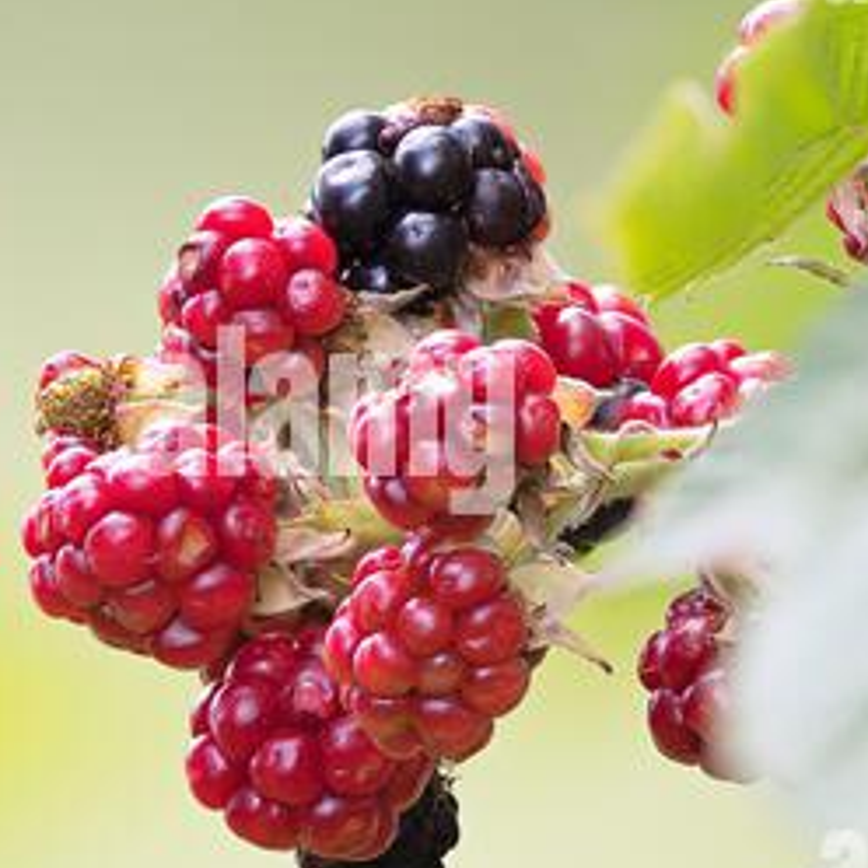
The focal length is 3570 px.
the depth at the black ripe blackberry near (425, 194)?
Answer:
21.3 centimetres
From this vantage point, how far off is the red unripe blackberry near (155, 544)?
Answer:
20.3 centimetres
How far is the spot at (316, 278) from me, looking through this camera?
Answer:
20.9 centimetres
Estimate the true distance between the spot at (316, 278) and the black ripe blackberry near (425, 194).
Answer:
0.9 centimetres
Guess how far the spot at (166, 414) is from the lens.
Answer:
21.4 centimetres
